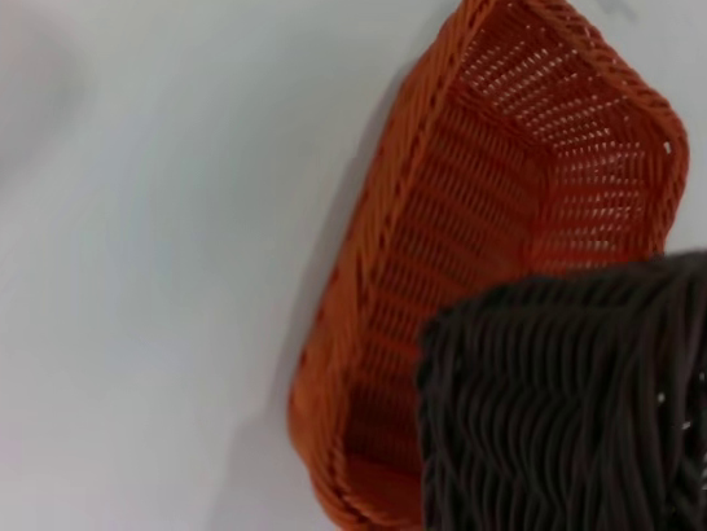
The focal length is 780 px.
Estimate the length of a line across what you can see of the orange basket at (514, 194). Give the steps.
True span ≈ 28.9 cm
Edge pixels: (290, 437), (619, 57)
Apparent span = √((619 - 290)² + (437 - 57)²) = 503 px
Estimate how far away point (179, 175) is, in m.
0.386
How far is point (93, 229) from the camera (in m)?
0.359
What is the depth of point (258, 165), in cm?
41.2
